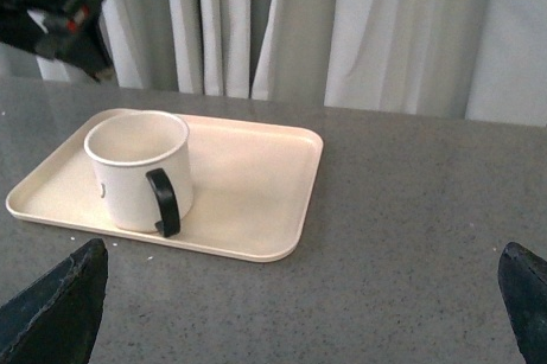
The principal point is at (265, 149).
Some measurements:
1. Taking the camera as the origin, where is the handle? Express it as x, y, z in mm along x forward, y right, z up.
(408, -84, -67)
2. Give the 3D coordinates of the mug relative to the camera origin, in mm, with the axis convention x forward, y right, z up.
(482, -131, -1)
